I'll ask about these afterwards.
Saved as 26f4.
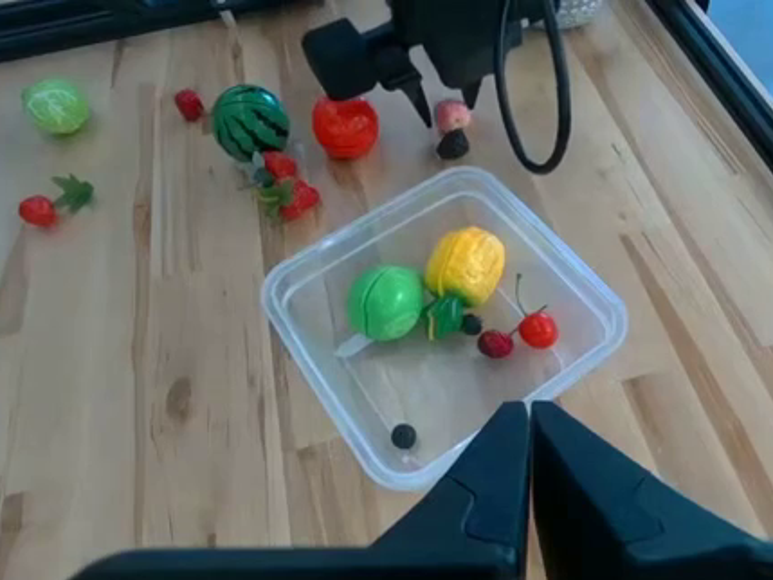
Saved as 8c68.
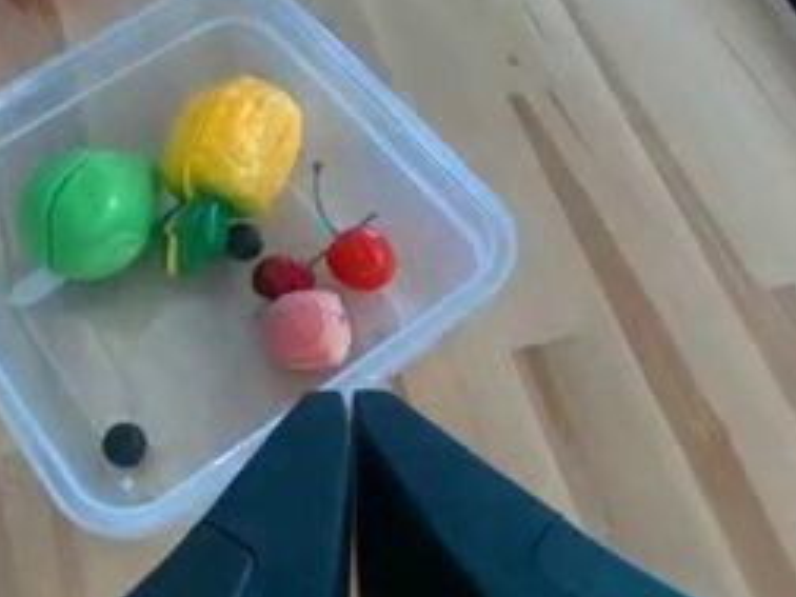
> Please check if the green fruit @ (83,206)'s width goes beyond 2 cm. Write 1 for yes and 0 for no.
1
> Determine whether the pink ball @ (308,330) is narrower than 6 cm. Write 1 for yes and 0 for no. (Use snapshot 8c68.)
1
